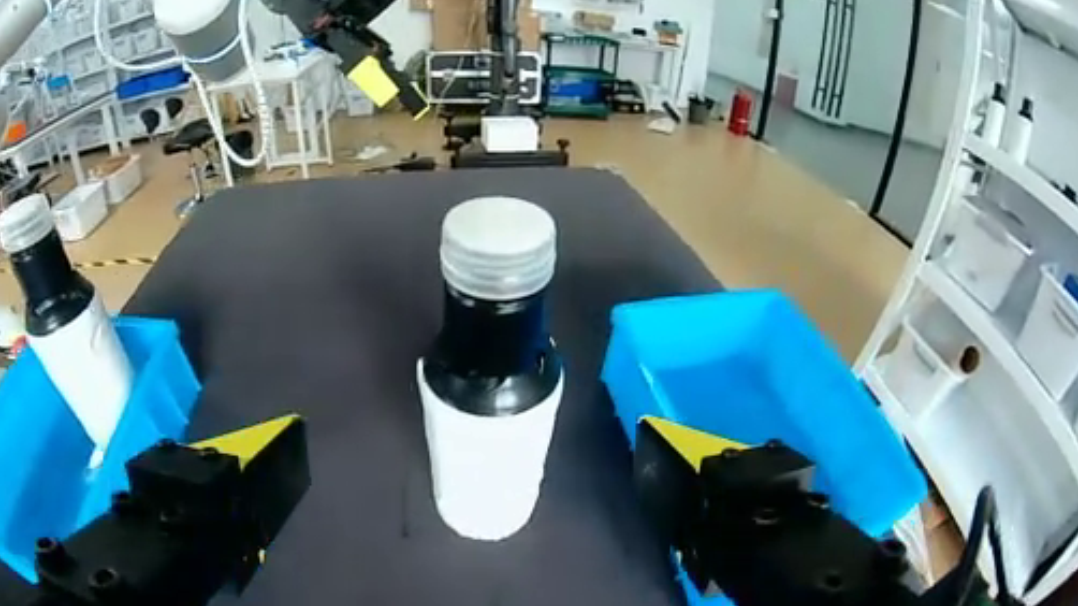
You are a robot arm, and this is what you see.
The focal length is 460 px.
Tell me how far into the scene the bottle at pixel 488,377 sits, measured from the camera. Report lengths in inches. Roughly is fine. In camera coordinates, the bottle at pixel 488,377 has a depth of 7 inches.
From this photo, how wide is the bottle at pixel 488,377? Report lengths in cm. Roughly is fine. The bottle at pixel 488,377 is approximately 6 centimeters in width.
